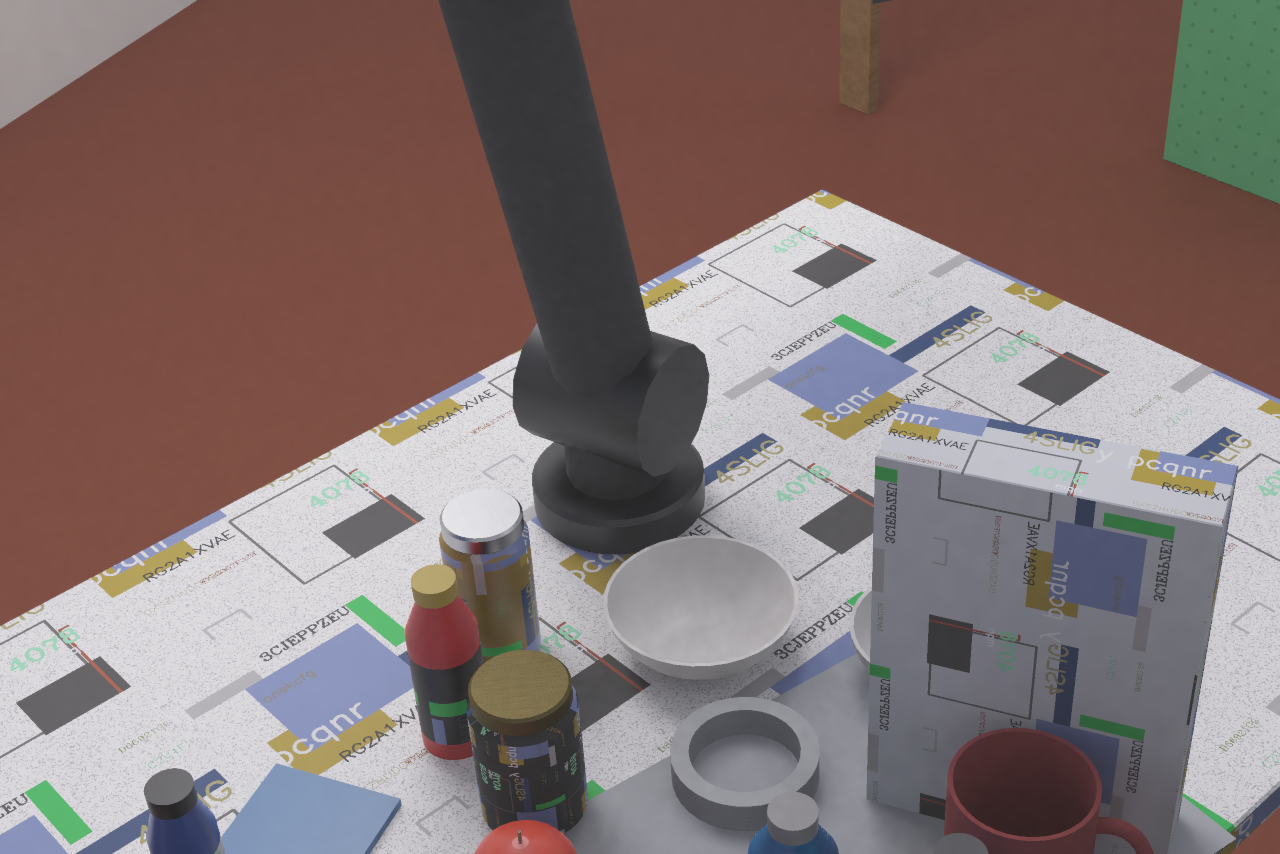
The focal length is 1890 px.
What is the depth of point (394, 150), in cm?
406.9
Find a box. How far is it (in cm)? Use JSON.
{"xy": [1040, 606], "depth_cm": 111.6}
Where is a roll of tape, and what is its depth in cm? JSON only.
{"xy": [740, 722], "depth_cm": 132.0}
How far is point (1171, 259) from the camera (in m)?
3.555
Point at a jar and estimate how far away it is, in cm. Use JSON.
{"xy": [492, 568], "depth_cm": 132.5}
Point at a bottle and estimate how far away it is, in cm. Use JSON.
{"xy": [442, 660], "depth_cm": 126.7}
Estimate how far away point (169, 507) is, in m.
3.111
